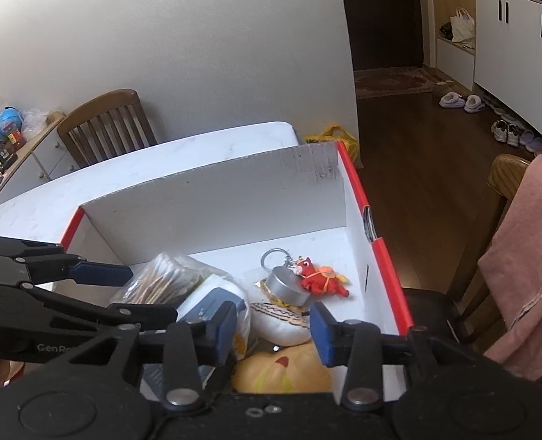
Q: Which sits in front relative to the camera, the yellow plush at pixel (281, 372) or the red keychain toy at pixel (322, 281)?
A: yellow plush
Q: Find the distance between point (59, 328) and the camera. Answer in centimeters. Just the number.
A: 11.7
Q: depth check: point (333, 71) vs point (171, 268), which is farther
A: point (333, 71)
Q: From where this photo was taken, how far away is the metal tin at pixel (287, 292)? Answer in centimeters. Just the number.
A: 24.0
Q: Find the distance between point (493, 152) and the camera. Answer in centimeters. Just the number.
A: 148.1
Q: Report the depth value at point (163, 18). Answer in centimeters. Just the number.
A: 93.2
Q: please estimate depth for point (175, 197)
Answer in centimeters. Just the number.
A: 29.0
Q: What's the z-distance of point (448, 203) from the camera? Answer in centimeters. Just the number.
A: 127.9
